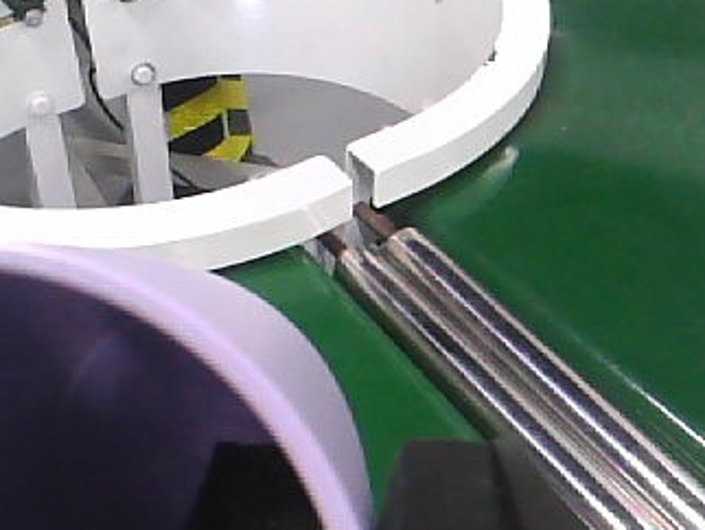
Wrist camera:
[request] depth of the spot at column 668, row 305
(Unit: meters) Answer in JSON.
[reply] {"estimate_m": 0.680}
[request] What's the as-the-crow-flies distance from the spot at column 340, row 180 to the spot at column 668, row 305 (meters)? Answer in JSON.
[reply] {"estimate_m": 0.224}
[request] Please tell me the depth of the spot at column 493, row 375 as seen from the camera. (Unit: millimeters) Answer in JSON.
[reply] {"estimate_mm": 638}
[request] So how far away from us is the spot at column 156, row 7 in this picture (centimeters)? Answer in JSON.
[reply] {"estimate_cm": 115.3}
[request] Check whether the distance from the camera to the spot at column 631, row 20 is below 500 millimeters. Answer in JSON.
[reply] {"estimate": false}
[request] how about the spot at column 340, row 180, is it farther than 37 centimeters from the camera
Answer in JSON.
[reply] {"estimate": true}
